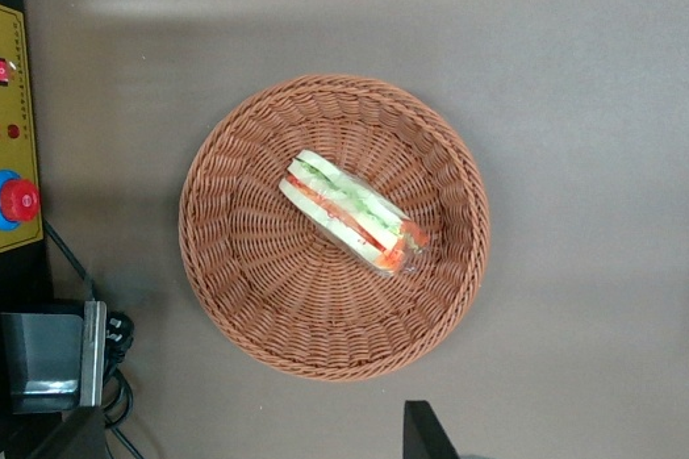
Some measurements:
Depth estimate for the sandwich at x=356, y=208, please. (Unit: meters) 0.426 m.
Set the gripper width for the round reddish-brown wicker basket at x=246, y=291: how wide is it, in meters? Around 0.293 m across.
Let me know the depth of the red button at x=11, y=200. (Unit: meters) It's 0.479 m away.
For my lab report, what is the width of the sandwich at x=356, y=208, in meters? About 0.052 m, judging by the image.
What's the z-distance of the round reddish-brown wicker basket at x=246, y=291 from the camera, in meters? Approximately 0.541 m.
